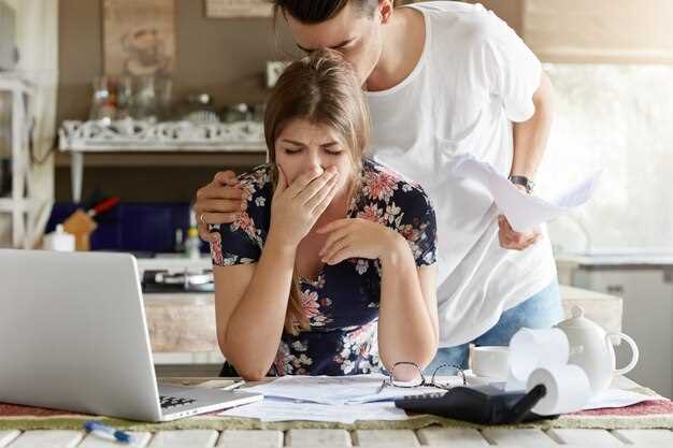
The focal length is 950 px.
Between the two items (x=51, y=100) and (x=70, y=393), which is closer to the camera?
(x=70, y=393)

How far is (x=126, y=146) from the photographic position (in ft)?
14.7

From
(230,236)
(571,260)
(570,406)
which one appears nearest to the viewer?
(570,406)

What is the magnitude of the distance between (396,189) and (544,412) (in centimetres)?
63

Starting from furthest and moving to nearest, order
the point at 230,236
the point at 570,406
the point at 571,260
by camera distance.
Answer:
the point at 571,260
the point at 230,236
the point at 570,406

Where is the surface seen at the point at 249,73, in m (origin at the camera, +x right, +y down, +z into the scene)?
(-0.43, -0.74, 4.71)

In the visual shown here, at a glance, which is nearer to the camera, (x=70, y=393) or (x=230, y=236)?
(x=70, y=393)

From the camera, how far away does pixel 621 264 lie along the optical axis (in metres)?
4.15

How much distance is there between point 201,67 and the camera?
4.71m

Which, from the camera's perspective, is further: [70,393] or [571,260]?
[571,260]

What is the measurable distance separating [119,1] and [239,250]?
11.1 feet

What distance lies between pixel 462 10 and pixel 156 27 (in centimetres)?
303

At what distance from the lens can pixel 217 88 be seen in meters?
4.71

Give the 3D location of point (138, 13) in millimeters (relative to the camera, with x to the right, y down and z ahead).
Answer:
(-982, -1043, 4723)

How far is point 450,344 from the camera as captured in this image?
1.97 meters

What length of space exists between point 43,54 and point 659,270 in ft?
9.88

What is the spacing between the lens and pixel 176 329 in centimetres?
302

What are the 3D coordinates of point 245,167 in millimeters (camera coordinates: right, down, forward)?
(-448, -281, 4703)

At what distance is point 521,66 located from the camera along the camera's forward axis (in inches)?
76.9

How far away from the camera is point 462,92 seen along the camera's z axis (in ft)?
6.30

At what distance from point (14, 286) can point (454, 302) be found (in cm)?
96

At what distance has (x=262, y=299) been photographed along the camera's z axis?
161cm

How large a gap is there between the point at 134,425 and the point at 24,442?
133mm
